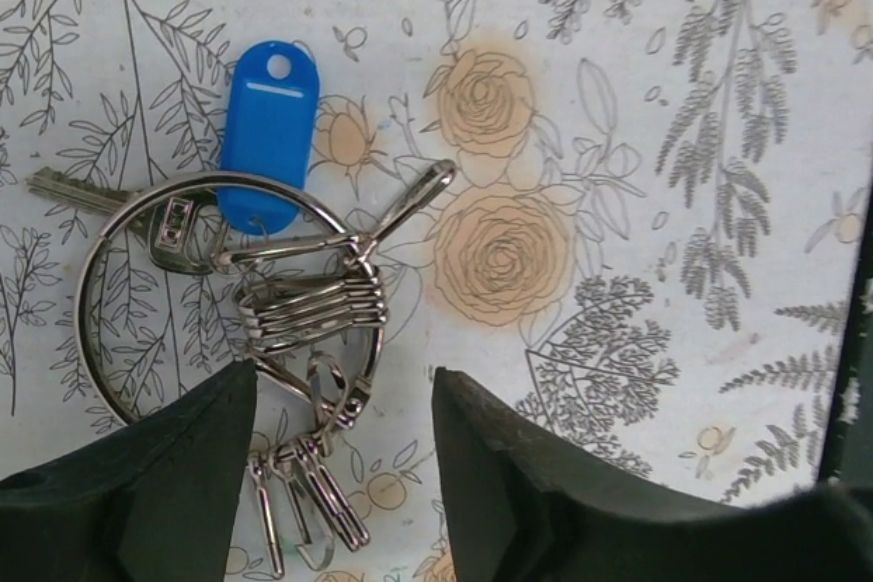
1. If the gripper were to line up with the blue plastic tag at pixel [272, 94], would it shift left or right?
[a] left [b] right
[a] left
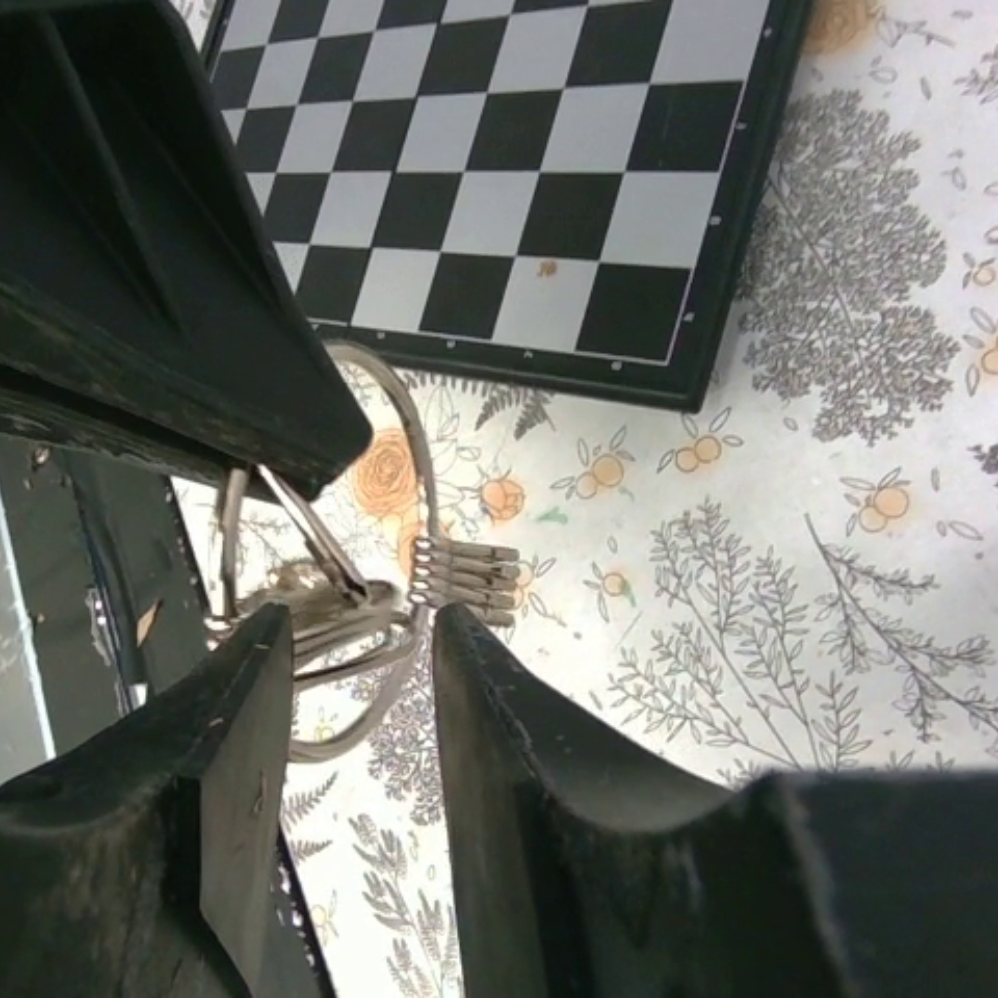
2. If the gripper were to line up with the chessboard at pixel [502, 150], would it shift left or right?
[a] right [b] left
[a] right
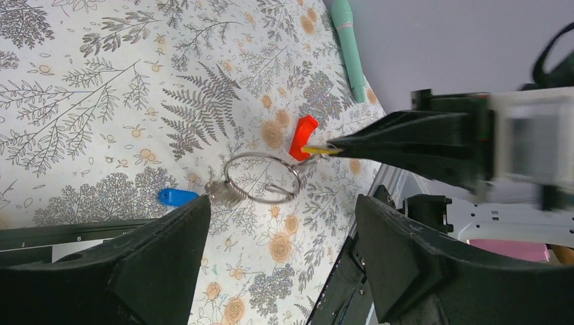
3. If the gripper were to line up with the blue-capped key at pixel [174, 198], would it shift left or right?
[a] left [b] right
[a] left
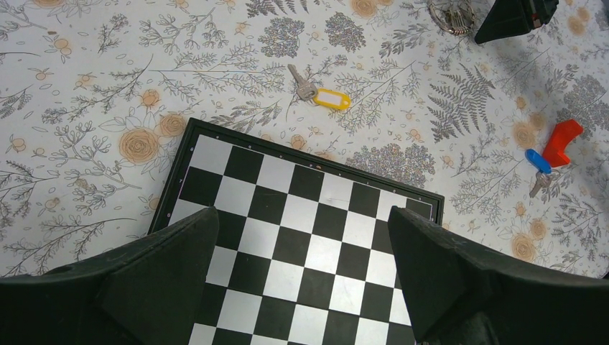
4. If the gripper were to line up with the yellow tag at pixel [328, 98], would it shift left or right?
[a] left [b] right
[b] right
